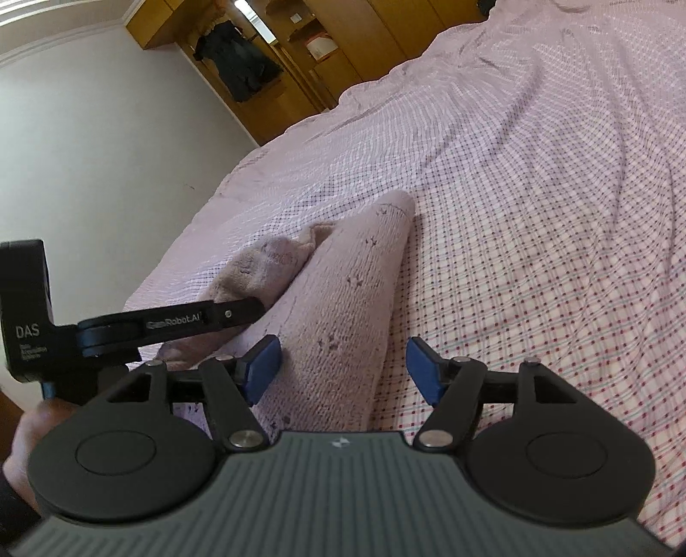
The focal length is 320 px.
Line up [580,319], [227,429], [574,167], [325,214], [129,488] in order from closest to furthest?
[129,488] → [227,429] → [580,319] → [574,167] → [325,214]

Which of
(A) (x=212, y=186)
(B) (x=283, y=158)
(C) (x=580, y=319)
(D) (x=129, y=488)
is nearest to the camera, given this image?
(D) (x=129, y=488)

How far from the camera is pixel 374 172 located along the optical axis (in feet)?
1.433

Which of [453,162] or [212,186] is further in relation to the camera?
[212,186]

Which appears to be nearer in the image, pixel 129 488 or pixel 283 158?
pixel 129 488

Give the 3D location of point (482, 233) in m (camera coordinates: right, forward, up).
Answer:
(0.106, 0.226, 0.031)

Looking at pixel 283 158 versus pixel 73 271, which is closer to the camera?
pixel 283 158

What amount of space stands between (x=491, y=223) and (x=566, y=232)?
0.064m

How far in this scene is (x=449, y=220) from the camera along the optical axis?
0.863ft

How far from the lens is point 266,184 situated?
79.9 centimetres

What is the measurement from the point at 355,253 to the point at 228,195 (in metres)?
0.964

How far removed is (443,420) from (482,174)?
0.270 metres

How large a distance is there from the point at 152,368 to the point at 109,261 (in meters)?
2.049

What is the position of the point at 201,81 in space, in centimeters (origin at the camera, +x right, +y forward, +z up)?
(-152.3, 273.1, 206.8)

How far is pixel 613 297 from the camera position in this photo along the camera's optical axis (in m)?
0.122

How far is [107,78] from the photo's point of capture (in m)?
1.767

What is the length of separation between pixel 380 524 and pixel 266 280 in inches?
8.03

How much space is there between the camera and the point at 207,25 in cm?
236.8

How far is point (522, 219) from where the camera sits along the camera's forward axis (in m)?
0.206

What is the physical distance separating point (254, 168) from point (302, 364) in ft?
3.749

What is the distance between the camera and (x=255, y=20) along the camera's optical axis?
7.578ft

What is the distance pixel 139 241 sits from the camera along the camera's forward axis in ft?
5.929

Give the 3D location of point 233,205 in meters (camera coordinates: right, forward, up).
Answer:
(-0.307, 0.851, 0.194)
